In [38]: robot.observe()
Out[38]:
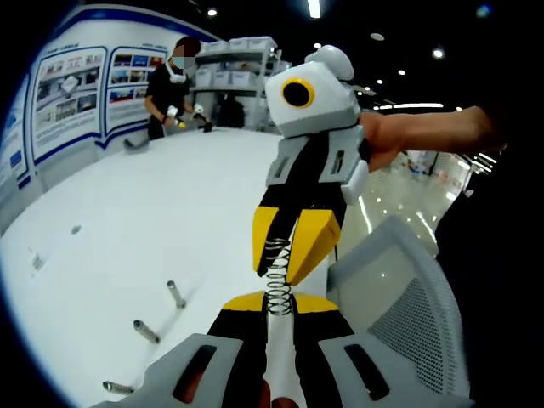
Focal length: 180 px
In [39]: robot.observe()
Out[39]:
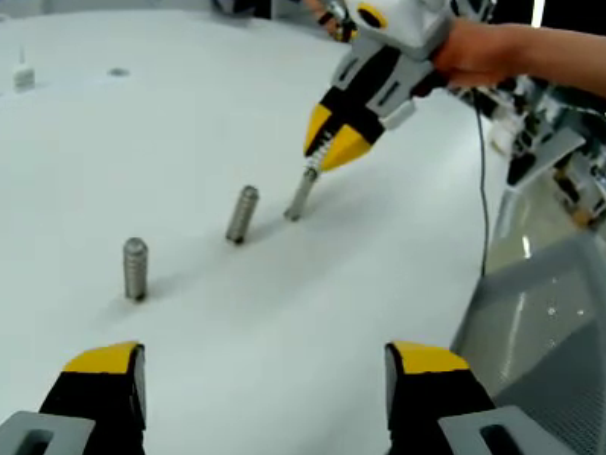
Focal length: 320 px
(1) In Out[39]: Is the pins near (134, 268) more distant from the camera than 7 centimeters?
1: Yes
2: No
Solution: 1
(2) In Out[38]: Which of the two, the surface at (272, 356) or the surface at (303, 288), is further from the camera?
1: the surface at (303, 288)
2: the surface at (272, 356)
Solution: 1
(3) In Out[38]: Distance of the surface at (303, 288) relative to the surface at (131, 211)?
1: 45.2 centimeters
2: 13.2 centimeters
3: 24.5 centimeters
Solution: 1
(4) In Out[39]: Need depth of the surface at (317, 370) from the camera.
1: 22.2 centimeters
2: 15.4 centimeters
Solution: 1
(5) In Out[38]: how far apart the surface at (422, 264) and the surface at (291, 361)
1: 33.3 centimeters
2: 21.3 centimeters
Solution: 2
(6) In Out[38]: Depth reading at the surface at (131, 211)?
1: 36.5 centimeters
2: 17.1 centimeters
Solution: 1
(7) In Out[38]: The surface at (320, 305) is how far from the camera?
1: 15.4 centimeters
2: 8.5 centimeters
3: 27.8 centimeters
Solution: 2
